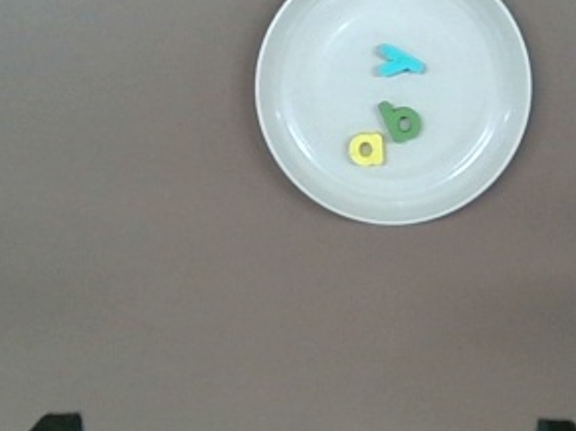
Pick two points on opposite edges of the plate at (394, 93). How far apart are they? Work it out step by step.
True size ≈ 19.8 cm
Edge pixels: (256, 87), (531, 87)
Size in pixels = 531 - 256 = 275 px
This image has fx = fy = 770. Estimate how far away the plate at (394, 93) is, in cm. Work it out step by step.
Depth = focal length * true size / size in pixels = 770 * 19.8 / 275 = 55.4 cm
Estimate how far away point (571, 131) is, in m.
0.578
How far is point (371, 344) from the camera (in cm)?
61.3
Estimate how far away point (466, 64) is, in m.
0.567
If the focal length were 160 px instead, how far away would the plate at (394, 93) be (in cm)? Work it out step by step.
Depth = focal length * true size / size in pixels = 160 * 19.8 / 275 = 11.5 cm
